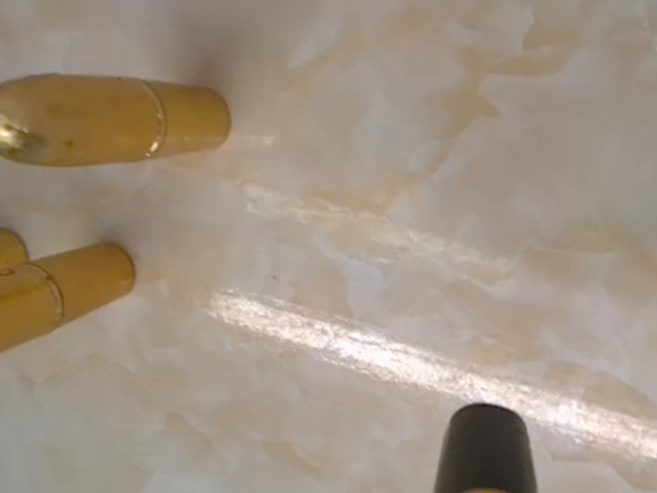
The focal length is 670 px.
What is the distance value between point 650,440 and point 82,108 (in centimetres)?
16.6

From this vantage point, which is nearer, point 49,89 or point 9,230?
point 49,89

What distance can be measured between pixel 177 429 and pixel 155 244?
5.9 centimetres

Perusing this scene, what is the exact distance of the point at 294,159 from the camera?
8.20 inches

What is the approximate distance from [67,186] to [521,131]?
0.146 m

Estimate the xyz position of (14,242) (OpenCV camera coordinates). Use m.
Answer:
(-0.098, 0.000, 0.250)

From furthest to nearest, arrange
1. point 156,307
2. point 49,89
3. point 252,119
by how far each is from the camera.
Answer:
point 156,307, point 252,119, point 49,89

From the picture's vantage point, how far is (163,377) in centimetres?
24.1

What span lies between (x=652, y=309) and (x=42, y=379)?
0.677ft

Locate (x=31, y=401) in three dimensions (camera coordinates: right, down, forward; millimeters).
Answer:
(-99, 51, 264)

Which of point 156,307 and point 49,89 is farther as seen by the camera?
point 156,307

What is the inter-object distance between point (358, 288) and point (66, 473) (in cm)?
13.2

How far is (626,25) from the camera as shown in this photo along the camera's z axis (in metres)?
0.165

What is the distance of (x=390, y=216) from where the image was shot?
19.9cm

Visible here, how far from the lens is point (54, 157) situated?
0.529 feet

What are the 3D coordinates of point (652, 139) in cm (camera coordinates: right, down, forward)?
(8.6, -2.7, 16.6)

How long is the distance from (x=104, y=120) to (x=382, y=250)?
78 mm

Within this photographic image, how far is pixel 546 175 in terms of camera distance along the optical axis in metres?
0.179

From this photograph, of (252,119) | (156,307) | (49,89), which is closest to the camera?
(49,89)

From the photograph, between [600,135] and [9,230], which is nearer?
[600,135]

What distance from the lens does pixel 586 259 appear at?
178mm

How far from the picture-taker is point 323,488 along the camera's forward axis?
225 mm

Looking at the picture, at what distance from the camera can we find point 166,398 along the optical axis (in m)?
0.242
